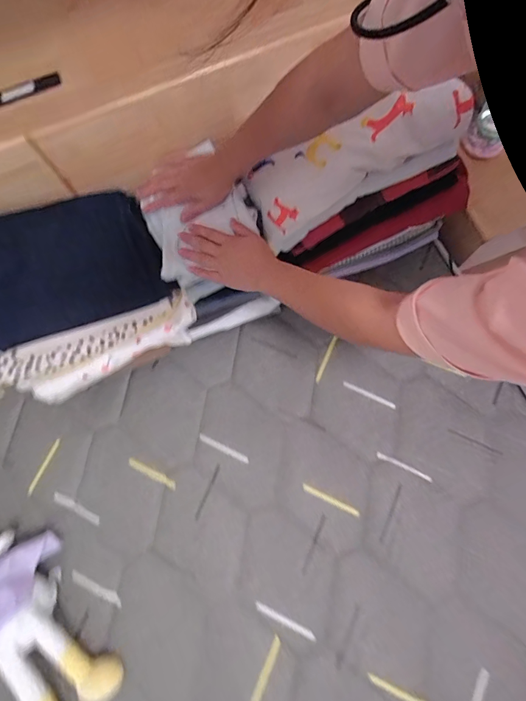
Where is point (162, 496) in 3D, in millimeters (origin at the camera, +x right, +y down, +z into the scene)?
(-199, 290, 707)

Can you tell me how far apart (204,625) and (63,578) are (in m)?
0.28

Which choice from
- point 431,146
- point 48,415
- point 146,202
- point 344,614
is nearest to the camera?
point 431,146

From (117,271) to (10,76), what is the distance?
0.994 ft

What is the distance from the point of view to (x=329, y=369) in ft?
2.45

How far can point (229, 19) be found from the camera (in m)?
0.51

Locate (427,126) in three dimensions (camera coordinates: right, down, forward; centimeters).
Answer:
(23.1, -31.5, 50.2)

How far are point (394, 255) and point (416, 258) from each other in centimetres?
6.2

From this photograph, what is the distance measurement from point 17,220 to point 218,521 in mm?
629

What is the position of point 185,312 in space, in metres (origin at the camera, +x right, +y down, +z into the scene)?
(-0.138, -0.068, 0.636)

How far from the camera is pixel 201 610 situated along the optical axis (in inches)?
25.80

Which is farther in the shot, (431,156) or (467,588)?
(467,588)

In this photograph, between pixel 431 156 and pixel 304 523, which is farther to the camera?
pixel 304 523

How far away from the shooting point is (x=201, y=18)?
19.56 inches

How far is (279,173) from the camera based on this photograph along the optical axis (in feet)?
1.87

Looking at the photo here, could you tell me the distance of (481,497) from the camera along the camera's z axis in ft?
2.22

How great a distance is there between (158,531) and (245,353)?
387 mm

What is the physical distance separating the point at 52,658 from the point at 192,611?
233mm

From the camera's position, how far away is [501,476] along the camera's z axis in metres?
0.68

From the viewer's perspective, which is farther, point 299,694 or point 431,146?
point 299,694

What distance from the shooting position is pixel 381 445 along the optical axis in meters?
0.71

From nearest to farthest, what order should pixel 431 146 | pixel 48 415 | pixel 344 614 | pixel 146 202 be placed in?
pixel 431 146
pixel 146 202
pixel 344 614
pixel 48 415

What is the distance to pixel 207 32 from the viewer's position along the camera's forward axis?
509 millimetres
